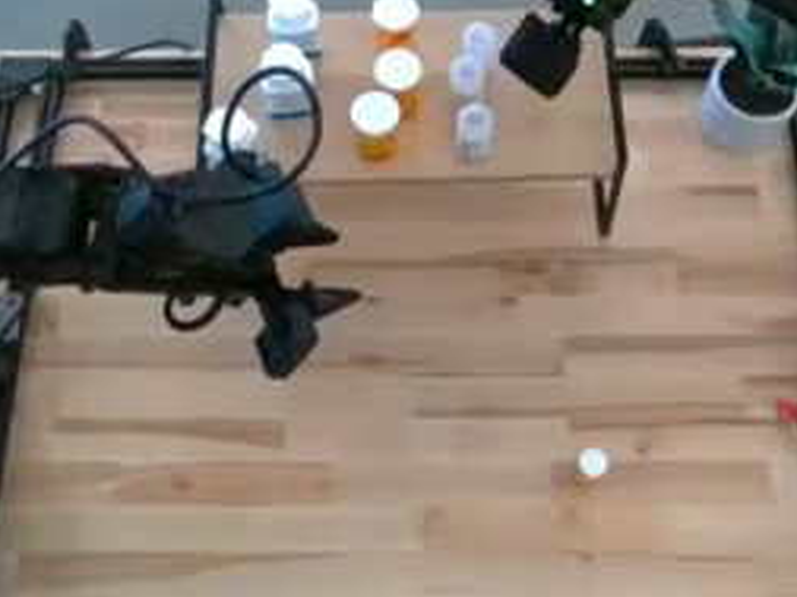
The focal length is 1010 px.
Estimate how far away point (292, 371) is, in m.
0.748
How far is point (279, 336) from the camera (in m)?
0.728
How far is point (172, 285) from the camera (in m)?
0.721
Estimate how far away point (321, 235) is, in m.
0.842
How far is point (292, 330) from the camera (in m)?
0.723
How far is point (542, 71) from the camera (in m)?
0.850
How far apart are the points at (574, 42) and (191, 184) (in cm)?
38.4
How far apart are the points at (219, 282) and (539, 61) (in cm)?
32.5
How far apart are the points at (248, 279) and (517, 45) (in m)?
0.299
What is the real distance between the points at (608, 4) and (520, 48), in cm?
8.0
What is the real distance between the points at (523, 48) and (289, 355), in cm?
32.4
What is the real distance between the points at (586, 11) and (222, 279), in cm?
37.9
